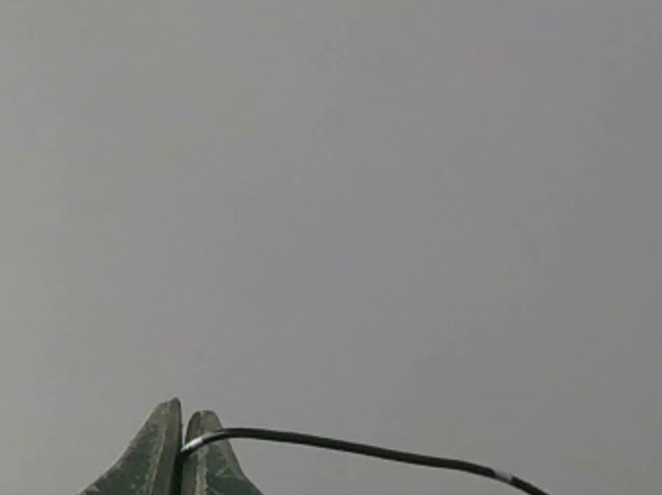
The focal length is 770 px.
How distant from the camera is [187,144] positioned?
2.014ft

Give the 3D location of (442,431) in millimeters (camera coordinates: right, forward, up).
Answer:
(91, 634, -150)

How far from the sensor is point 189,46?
0.615 metres

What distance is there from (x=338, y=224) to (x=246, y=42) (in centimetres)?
16.0

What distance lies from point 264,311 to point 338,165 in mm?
129

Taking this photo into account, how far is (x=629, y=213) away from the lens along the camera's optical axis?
0.644m

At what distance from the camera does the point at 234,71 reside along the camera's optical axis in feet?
2.026

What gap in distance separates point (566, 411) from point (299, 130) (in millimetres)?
311

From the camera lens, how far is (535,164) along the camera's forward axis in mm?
639

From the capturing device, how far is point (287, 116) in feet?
2.034

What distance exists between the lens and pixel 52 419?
1.986ft

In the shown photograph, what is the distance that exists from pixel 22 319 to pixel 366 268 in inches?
11.16

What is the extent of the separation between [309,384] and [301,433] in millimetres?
42

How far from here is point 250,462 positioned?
63.3cm

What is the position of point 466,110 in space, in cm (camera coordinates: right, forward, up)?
(10.3, 63.3, 10.5)

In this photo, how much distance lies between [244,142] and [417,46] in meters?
0.152

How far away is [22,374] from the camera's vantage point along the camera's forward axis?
0.602m

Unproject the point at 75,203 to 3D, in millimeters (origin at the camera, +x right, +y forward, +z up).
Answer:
(-206, 606, 36)
